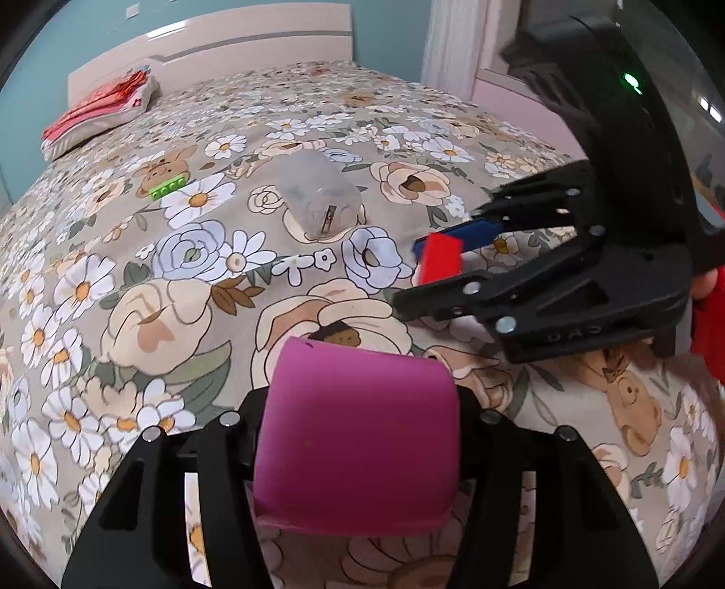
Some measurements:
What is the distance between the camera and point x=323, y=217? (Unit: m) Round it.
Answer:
0.19 m
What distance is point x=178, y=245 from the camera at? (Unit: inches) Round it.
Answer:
7 in
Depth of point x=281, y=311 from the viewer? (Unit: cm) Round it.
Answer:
15 cm
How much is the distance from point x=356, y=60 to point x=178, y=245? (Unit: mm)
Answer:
1877 mm
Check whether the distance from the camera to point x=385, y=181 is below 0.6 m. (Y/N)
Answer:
Y
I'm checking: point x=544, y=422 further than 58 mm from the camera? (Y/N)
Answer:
Y
